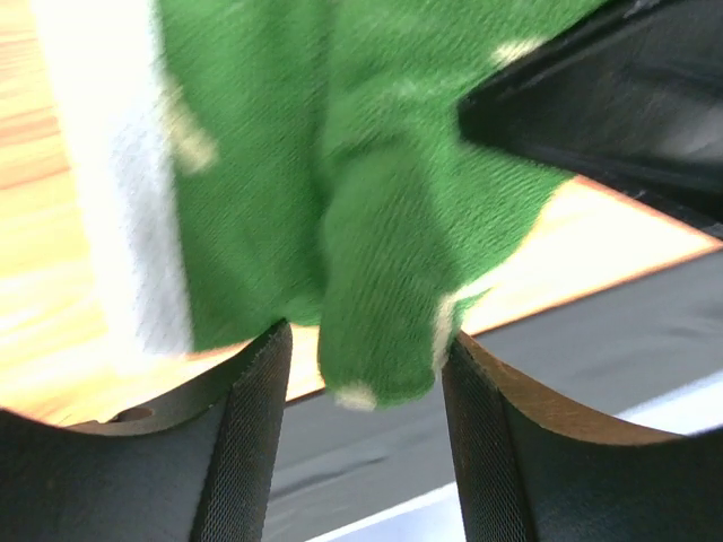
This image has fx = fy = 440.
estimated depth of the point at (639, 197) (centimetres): 9
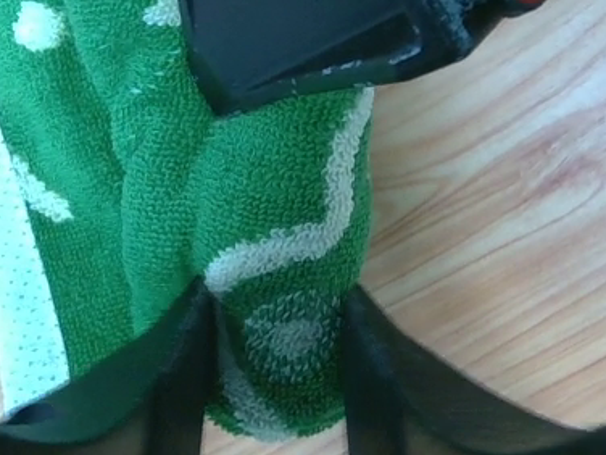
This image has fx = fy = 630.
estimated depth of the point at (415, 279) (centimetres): 16
